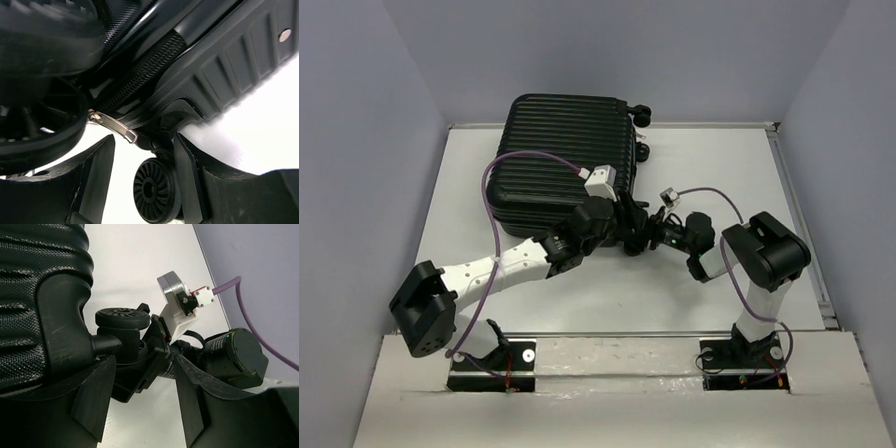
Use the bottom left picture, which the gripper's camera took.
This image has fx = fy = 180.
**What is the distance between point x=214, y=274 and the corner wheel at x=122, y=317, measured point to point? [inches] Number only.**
23.6

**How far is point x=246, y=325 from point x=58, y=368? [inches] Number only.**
24.8

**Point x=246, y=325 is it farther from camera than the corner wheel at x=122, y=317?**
Yes.

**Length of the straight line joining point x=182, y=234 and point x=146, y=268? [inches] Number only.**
9.5

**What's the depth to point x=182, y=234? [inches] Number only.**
22.8

